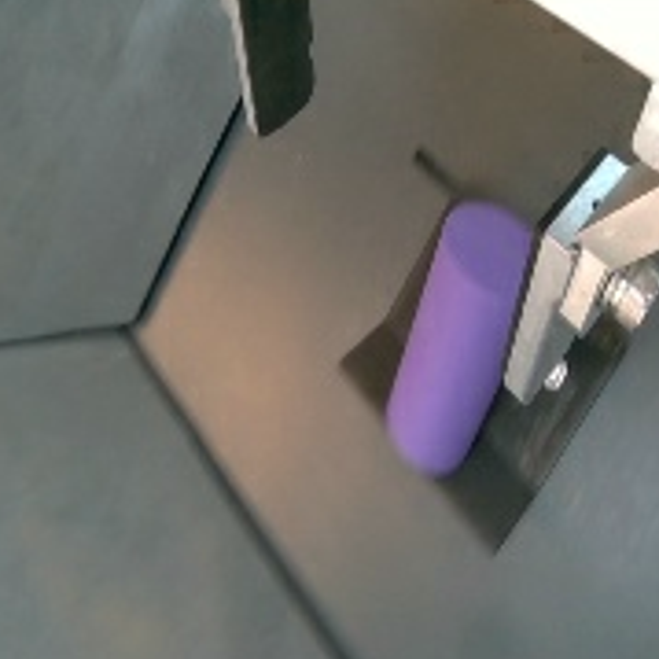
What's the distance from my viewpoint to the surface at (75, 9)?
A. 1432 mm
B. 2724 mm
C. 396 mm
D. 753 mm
C.
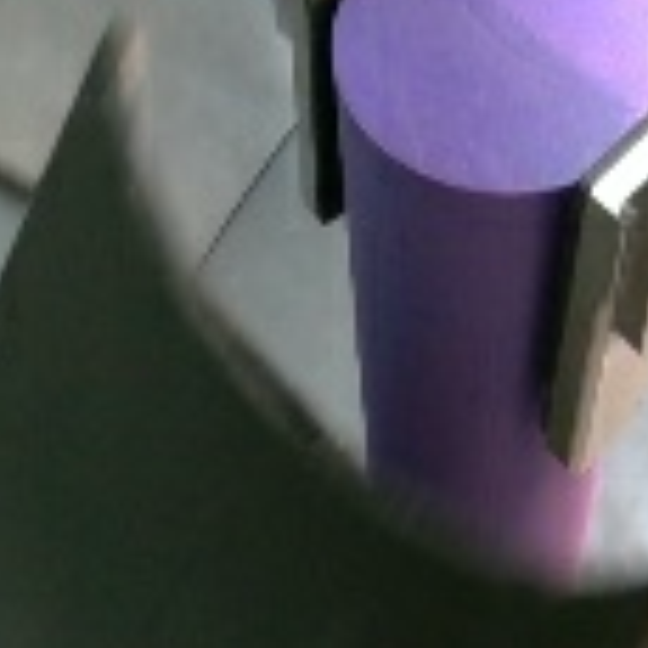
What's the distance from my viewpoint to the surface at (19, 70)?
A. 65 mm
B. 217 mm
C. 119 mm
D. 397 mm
D.
